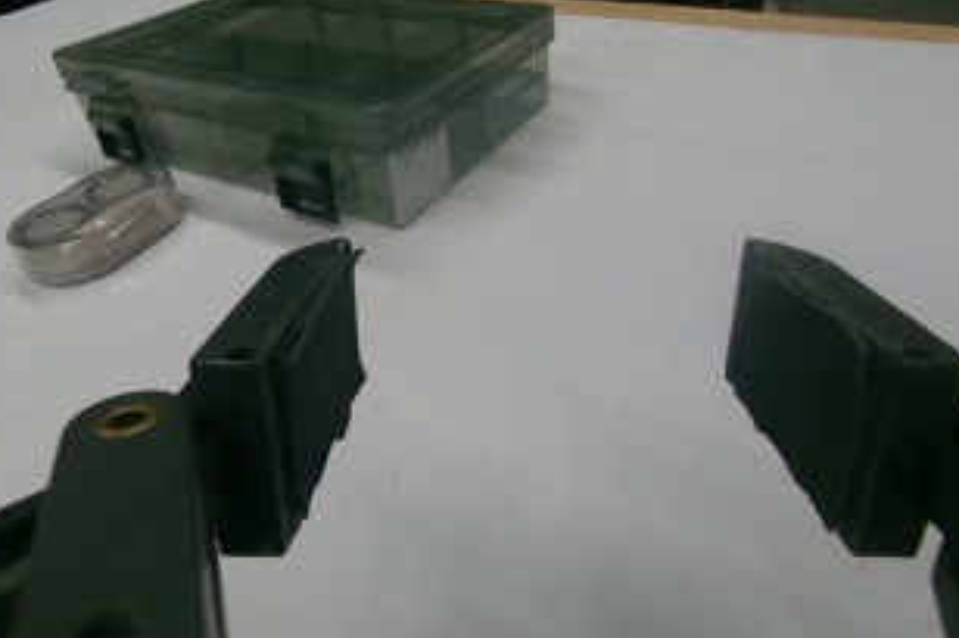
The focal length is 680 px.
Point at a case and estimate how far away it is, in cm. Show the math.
Pixel: (98, 219)
Edges: (24, 266), (172, 181)
Span in pixels = sqrt((172 - 24)^2 + (266 - 181)^2) = 171 px
Physical span ≈ 5.9 cm
Distance = focal length * physical span / span in pixels = 680 * 5.9 / 171 = 23.5 cm
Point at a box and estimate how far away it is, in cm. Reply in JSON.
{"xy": [316, 91], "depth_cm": 24.1}
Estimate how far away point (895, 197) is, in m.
0.25
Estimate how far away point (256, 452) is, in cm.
7.1
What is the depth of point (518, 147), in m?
0.30
